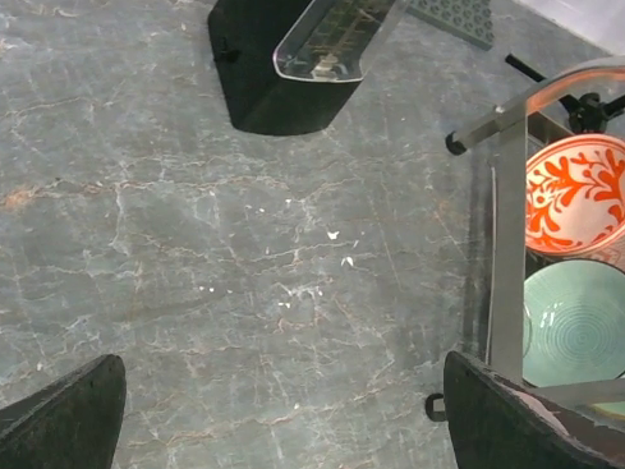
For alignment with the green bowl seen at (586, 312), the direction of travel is right.
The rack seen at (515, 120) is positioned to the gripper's right.
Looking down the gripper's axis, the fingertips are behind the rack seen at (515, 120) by 0.35 m.
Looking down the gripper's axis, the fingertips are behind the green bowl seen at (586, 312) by 0.19 m.
